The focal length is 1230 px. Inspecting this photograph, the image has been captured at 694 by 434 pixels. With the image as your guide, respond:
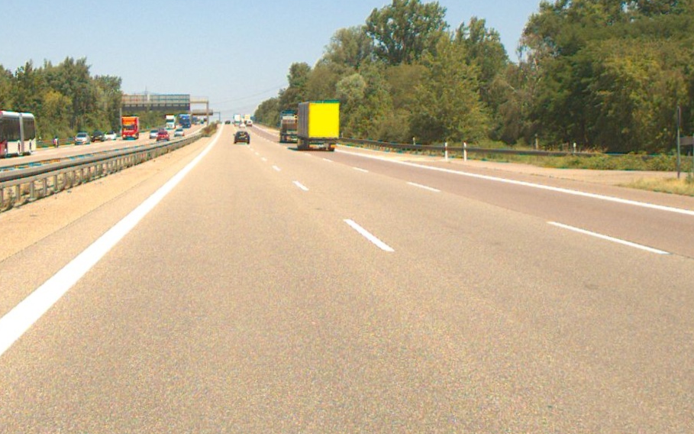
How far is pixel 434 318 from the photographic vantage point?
1050 cm

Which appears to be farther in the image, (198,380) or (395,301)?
(395,301)

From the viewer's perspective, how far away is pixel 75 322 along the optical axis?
9878mm

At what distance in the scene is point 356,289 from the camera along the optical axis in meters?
12.4

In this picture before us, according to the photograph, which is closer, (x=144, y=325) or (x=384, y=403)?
(x=384, y=403)

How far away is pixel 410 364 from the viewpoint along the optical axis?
844 centimetres

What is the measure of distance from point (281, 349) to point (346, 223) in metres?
12.7

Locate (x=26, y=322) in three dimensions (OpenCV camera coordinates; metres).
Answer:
(-2.62, 0.82, 9.99)

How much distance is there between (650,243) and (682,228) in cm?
339

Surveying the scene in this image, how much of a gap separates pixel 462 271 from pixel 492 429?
302 inches

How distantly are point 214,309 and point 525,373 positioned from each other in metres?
3.65

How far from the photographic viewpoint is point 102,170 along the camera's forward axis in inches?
1685

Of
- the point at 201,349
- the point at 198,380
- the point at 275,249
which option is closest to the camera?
the point at 198,380

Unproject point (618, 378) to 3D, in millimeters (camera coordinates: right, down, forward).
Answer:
(1734, 981, 8144)

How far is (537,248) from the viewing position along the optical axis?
17342mm

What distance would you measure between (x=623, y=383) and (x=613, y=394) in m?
0.30

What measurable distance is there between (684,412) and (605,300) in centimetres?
478

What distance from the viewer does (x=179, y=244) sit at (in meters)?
17.2

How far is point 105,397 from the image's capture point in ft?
23.4

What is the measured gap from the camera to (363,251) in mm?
16387

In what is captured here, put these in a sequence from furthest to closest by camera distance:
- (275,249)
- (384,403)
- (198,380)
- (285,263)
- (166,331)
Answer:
(275,249), (285,263), (166,331), (198,380), (384,403)

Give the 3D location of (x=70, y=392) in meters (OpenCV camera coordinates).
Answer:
(-1.63, 0.99, 7.29)
